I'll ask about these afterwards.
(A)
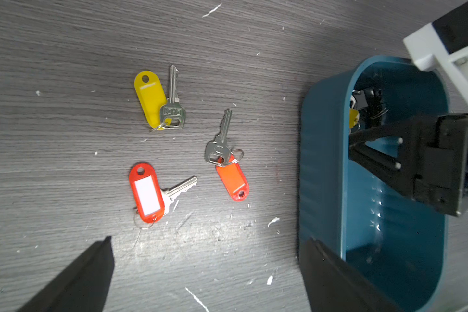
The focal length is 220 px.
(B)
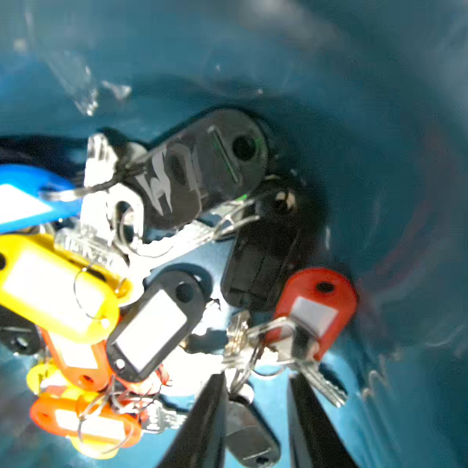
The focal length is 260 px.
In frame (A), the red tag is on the left.
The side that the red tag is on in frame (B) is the right.
